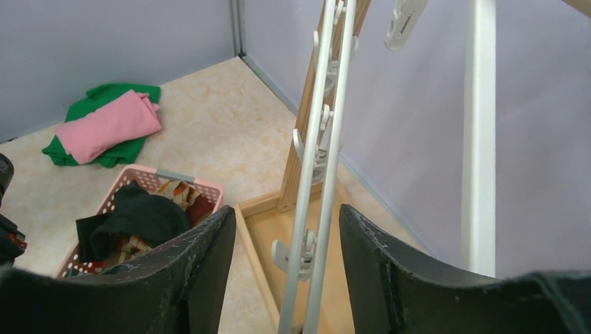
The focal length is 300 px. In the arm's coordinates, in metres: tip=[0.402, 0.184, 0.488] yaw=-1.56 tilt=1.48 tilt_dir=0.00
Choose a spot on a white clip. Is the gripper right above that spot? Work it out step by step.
White clip: at (403, 27)
Spot straight below the gripper: (287, 213)
Gap right in the image ≈ 0.088 m
Gap up in the image ≈ 0.154 m
Image right, in the arm's axes = (cos(yaw), sin(yaw)) = (cos(-1.56), sin(-1.56)) = (0.011, -1.000)
Image up, in the arm's axes = (-sin(yaw), cos(yaw)) = (1.000, 0.011)
Move = gap right × image right + gap up × image up = 0.088 × (0.011, -1.000) + 0.154 × (1.000, 0.011) = (0.155, -0.086) m
New position = tip + move = (0.402, 0.184) + (0.155, -0.086) = (0.557, 0.098) m
Distance to move = √(0.155² + (-0.086)²) = 0.177 m
Lined up (within 0.02 m)? 0.177 ≥ 0.02, so no
